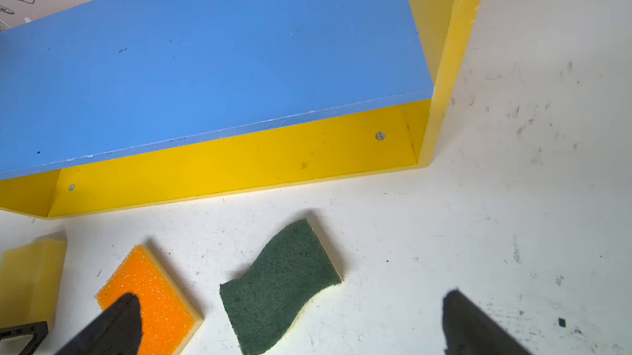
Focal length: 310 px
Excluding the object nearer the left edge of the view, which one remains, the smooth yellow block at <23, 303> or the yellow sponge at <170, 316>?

the yellow sponge

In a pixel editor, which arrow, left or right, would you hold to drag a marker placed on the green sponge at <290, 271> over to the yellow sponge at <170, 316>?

left

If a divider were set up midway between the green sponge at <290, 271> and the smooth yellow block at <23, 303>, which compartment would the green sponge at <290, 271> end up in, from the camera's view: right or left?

right

